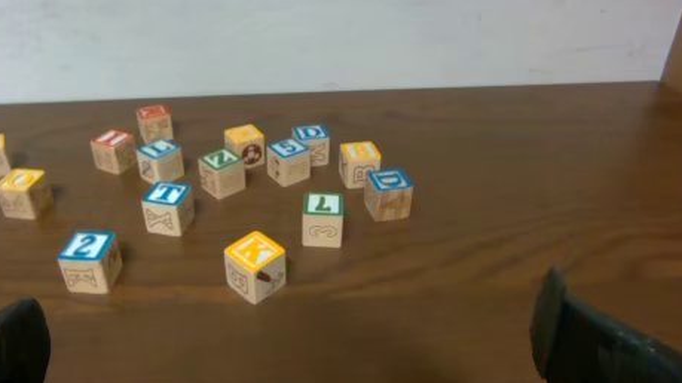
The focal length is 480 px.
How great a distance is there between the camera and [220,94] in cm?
60.0

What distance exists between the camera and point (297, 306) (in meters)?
0.320

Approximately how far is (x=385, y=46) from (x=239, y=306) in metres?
0.406

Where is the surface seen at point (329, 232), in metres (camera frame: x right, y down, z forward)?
(-0.010, 0.030, 0.362)

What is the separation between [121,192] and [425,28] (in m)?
0.408

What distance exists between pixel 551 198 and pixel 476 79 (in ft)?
0.851

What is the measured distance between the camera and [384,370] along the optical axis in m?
0.285

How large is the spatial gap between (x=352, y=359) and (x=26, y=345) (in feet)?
0.756

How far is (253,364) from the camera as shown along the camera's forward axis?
28.1 centimetres

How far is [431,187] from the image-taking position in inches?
17.67

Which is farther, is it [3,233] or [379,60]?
[379,60]

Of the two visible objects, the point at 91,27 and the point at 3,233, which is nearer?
the point at 3,233

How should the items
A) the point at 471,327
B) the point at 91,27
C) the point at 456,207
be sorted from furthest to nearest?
the point at 91,27, the point at 456,207, the point at 471,327

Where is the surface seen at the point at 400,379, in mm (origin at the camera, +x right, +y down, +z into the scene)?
(33, 106, 282)

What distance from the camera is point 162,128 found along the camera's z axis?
48.4cm

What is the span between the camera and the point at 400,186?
0.388 meters

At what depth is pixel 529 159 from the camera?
499mm

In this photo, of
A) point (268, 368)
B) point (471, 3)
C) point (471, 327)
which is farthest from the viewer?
point (471, 3)

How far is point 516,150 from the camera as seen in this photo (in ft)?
1.682

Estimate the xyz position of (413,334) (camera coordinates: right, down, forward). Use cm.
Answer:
(4.4, 8.8, 30.9)

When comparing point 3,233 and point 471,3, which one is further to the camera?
point 471,3

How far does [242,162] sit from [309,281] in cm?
12.9
